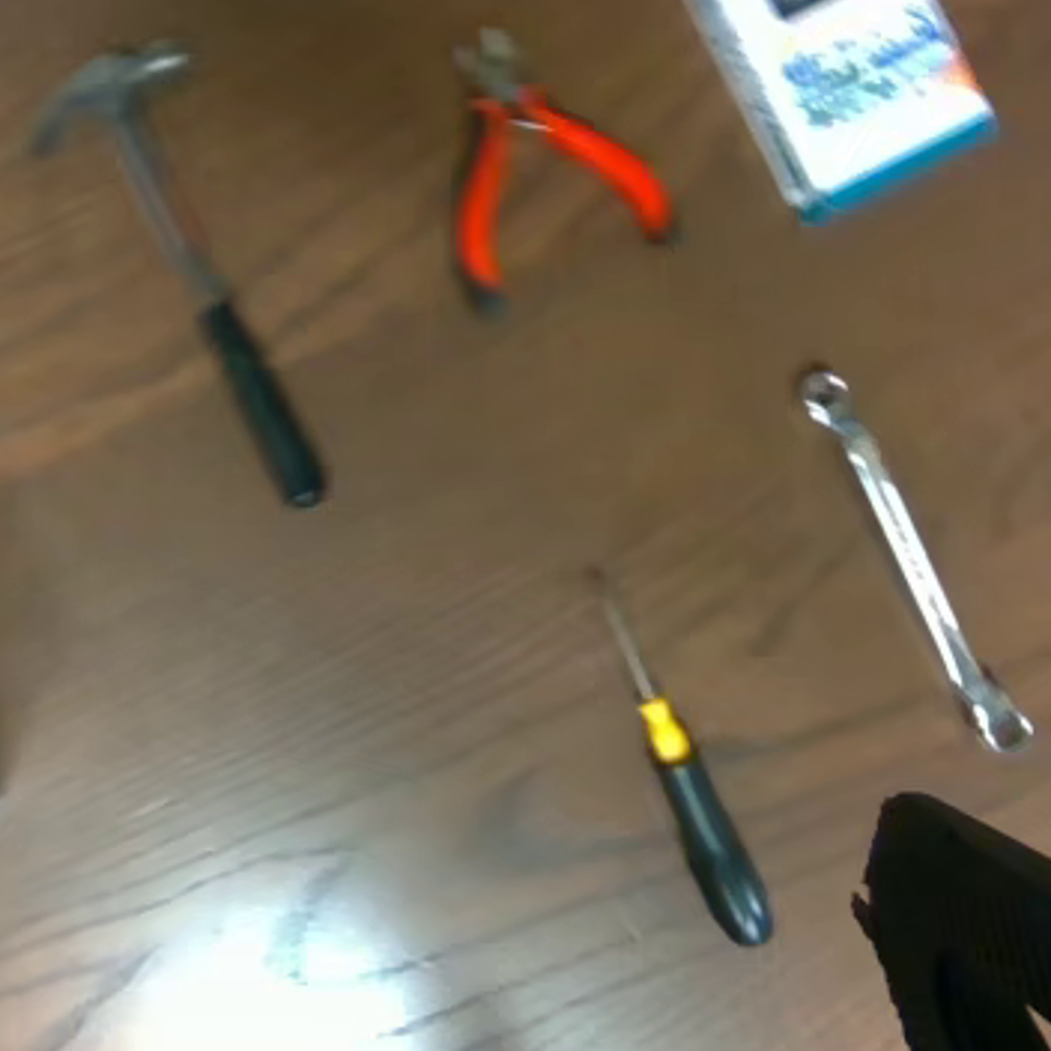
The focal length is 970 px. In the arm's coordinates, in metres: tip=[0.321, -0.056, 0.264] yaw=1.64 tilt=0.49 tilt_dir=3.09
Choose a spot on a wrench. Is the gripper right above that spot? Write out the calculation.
Wrench: pixel (915, 556)
Going straight down, the gripper lands at: (349, 655)
Offset right in the image ≈ 0.220 m
Offset up in the image ≈ 0.040 m
Image right, in the arm's axes = (cos(yaw), sin(yaw)) = (cos(1.64), sin(1.64)) = (-0.069, 0.998)
Image up, in the arm's axes = (-sin(yaw), cos(yaw)) = (-0.998, -0.069)
Move = offset right · image right + offset up · image up = 0.220 · (-0.069, 0.998) + 0.040 · (-0.998, -0.069) = (-0.055, 0.217) m
Target = tip + move = (0.321, -0.056) + (-0.055, 0.217) = (0.266, 0.161) m
Length of the move = √((-0.055)² + 0.217²) = 0.224 m
Lined up (within 0.02 m)? 0.224 ≥ 0.02, so no
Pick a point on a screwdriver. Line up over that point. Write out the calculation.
Screwdriver: pixel (688, 780)
Going straight down, the gripper lands at: (349, 655)
Offset right in the image ≈ 0.127 m
Offset up in the image ≈ -0.046 m
Image right, in the arm's axes = (cos(yaw), sin(yaw)) = (cos(1.64), sin(1.64)) = (-0.069, 0.998)
Image up, in the arm's axes = (-sin(yaw), cos(yaw)) = (-0.998, -0.069)
Move = offset right · image right + offset up · image up = 0.127 · (-0.069, 0.998) + (-0.046) · (-0.998, -0.069) = (0.037, 0.130) m
Target = tip + move = (0.321, -0.056) + (0.037, 0.130) = (0.358, 0.074) m
Length of the move = √(0.037² + 0.130²) = 0.135 m
Lined up before the move (within 0.02 m)? 0.135 ≥ 0.02, so no
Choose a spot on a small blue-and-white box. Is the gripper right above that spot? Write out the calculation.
Small blue-and-white box: pixel (837, 61)
Going straight down, the gripper lands at: (349, 655)
Offset right in the image ≈ 0.180 m
Offset up in the image ≈ 0.226 m
Image right, in the arm's axes = (cos(yaw), sin(yaw)) = (cos(1.64), sin(1.64)) = (-0.069, 0.998)
Image up, in the arm's axes = (-sin(yaw), cos(yaw)) = (-0.998, -0.069)
Move = offset right · image right + offset up · image up = 0.180 · (-0.069, 0.998) + 0.226 · (-0.998, -0.069) = (-0.238, 0.164) m
Target = tip + move = (0.321, -0.056) + (-0.238, 0.164) = (0.083, 0.108) m
Length of the move = √((-0.238)² + 0.164²) = 0.289 m
Lined up (within 0.02 m)? 0.289 ≥ 0.02, so no
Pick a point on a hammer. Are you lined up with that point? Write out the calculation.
Hammer: pixel (195, 273)
Going straight down, the gripper lands at: (349, 655)
Offset right in the image ≈ -0.060 m
Offset up in the image ≈ 0.145 m
Image right, in the arm's axes = (cos(yaw), sin(yaw)) = (cos(1.64), sin(1.64)) = (-0.069, 0.998)
Image up, in the arm's axes = (-sin(yaw), cos(yaw)) = (-0.998, -0.069)
Move = offset right · image right + offset up · image up = -0.060 · (-0.069, 0.998) + 0.145 · (-0.998, -0.069) = (-0.141, -0.070) m
Target = tip + move = (0.321, -0.056) + (-0.141, -0.070) = (0.180, -0.126) m
Length of the move = √((-0.141)² + (-0.070)²) = 0.157 m
Lined up (within 0.02 m)? 0.157 ≥ 0.02, so no
